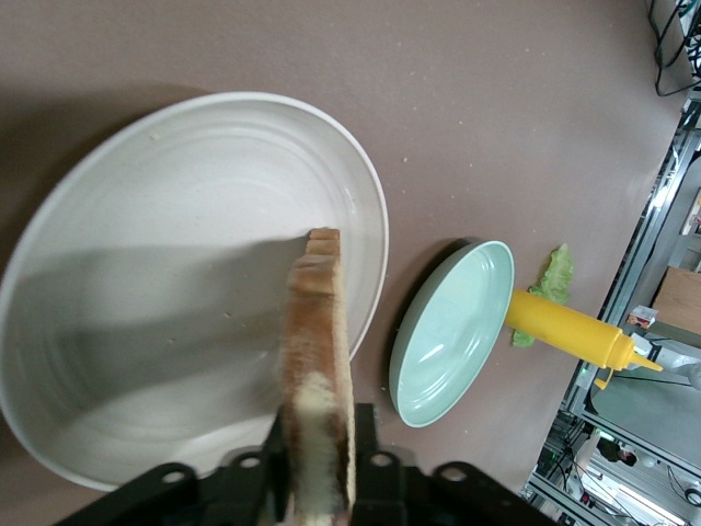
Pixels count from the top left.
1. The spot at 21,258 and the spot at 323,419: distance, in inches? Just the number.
4.4
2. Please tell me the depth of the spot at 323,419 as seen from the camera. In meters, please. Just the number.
0.123
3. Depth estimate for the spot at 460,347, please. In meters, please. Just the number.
0.492
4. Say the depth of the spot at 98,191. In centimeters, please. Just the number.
15.1
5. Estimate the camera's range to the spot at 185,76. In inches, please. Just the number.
6.9
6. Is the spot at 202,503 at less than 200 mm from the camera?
yes
